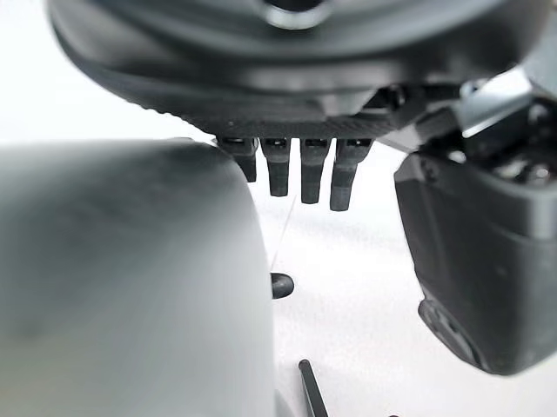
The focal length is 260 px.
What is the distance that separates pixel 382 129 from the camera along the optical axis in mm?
72

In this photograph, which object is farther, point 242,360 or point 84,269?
point 242,360

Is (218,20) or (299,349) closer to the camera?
(218,20)

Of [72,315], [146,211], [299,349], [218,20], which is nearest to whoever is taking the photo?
[218,20]

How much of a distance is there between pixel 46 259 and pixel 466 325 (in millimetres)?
110

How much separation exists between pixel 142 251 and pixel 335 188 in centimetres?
9.8

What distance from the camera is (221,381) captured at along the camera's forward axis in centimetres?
8.9

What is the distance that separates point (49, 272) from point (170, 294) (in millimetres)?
30

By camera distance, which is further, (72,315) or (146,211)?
(146,211)

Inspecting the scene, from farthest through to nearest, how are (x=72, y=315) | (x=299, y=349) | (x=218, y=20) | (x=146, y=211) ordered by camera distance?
(x=299, y=349) → (x=146, y=211) → (x=72, y=315) → (x=218, y=20)

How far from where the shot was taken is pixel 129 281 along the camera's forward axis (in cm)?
7.4

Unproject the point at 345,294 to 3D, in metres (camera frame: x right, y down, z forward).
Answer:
(0.137, 0.194, 0.670)

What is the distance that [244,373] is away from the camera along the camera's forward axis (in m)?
0.101

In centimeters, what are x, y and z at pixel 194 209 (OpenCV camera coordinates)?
(-3.6, -0.3, 10.0)

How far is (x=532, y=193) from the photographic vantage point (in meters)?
0.048

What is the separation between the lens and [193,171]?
0.360ft

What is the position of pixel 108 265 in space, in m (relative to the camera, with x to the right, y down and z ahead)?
(-0.051, 0.013, 0.074)

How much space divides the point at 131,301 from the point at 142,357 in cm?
1.5

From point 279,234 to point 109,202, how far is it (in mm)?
525

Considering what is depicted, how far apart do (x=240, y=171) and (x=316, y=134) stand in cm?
6.0

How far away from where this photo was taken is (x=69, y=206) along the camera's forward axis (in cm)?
7.9

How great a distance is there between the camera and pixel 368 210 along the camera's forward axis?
0.671m

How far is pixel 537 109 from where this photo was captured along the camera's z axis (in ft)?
0.166
